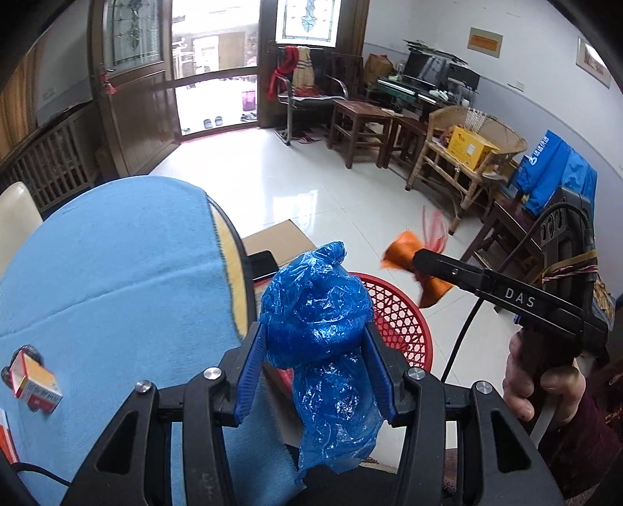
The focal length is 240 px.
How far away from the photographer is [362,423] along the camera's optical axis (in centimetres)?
9.6

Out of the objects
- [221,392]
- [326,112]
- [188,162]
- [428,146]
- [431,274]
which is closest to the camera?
[221,392]

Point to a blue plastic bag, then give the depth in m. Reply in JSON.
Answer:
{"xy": [323, 335], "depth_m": 0.104}

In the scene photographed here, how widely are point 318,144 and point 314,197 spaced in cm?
89.2

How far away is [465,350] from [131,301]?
1163 millimetres

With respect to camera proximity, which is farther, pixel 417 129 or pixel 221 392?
pixel 417 129

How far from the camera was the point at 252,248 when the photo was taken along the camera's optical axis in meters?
0.582

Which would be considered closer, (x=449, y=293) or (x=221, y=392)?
(x=221, y=392)

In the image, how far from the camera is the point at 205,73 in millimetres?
1618

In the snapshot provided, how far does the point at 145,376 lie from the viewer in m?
0.212

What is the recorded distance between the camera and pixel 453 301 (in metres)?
1.038

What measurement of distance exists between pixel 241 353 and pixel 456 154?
5.439 feet

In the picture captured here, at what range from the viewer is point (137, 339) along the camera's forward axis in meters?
0.240

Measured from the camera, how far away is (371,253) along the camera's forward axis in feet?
3.950

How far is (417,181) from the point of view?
1790 mm

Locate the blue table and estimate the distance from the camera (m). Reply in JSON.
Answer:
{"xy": [117, 273], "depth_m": 0.298}

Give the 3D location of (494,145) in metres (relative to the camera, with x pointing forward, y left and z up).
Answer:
(1.108, -1.249, 0.829)

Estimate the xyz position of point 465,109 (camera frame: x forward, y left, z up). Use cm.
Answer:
(121.4, -114.7, 117.1)

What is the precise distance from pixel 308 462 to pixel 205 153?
234.8cm
